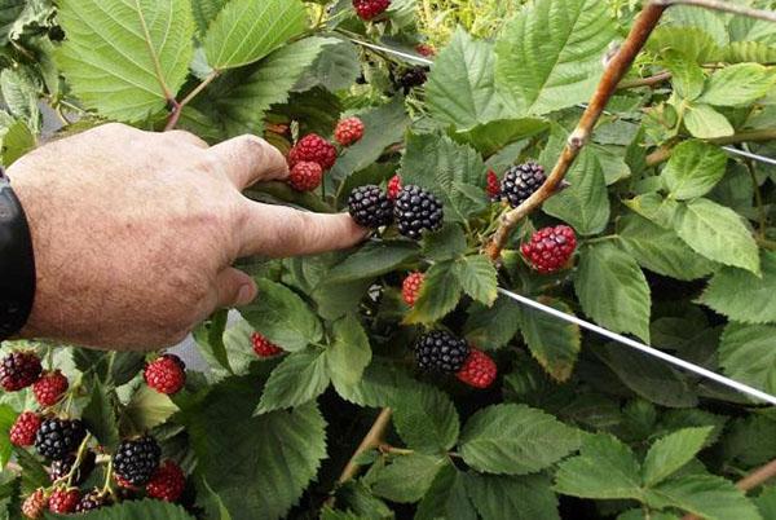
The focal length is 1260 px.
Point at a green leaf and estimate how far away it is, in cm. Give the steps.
Position in the image: (258, 87)
Edges: (184, 114), (330, 38)
Size in pixels = √((330 − 184)² + (114 − 38)²) = 165 px
True size ≈ 9.7 cm
Depth = focal length × true size / size in pixels = 1260 × 9.7 / 165 = 74.1 cm
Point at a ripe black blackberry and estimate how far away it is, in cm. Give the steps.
Position in the image: (417, 212)
Edges: (402, 188), (430, 230)
Size in pixels = √((430 − 402)² + (230 − 188)²) = 50 px
True size ≈ 2.6 cm
Depth = focal length × true size / size in pixels = 1260 × 2.6 / 50 = 65.5 cm
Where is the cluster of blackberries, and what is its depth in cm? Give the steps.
Position in the image: (397, 210)
Edges: (348, 203), (444, 216)
Size in pixels = √((444 − 348)² + (216 − 203)²) = 97 px
True size ≈ 5.0 cm
Depth = focal length × true size / size in pixels = 1260 × 5.0 / 97 = 64.9 cm
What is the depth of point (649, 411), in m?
0.75
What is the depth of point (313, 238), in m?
0.67
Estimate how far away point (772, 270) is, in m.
0.69
